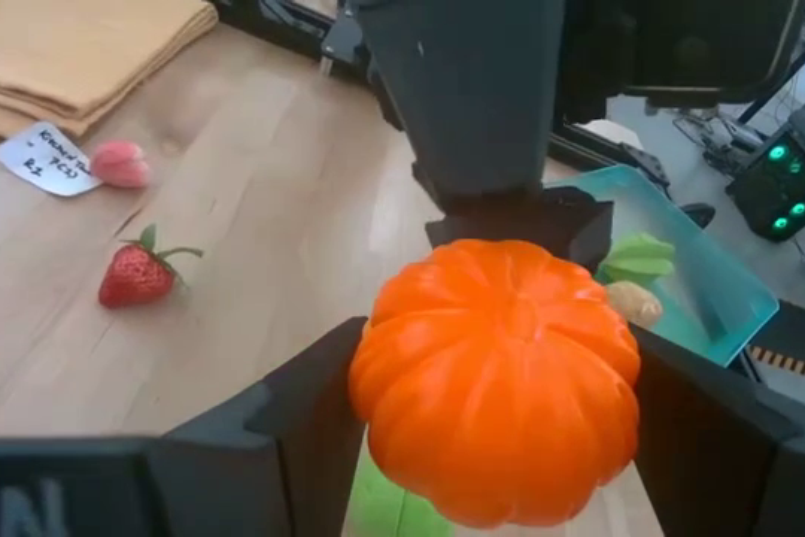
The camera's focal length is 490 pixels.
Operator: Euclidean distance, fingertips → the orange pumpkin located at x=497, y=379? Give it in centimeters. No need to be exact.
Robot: Estimated at 3 centimeters.
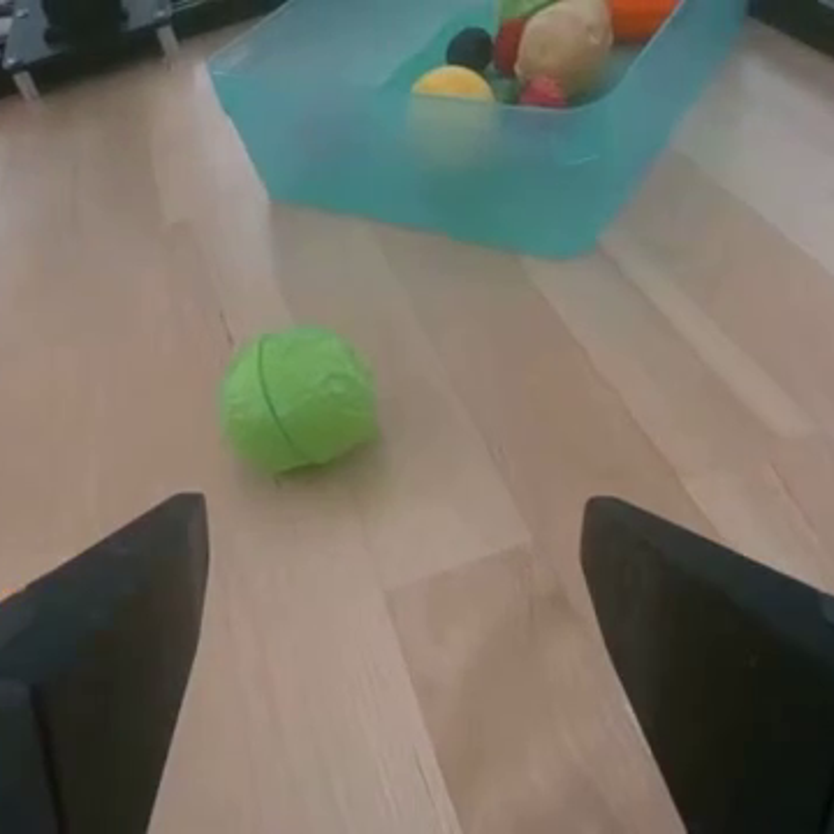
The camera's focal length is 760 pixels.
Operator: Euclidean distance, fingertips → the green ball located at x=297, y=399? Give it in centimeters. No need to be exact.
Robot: Estimated at 13 centimeters.
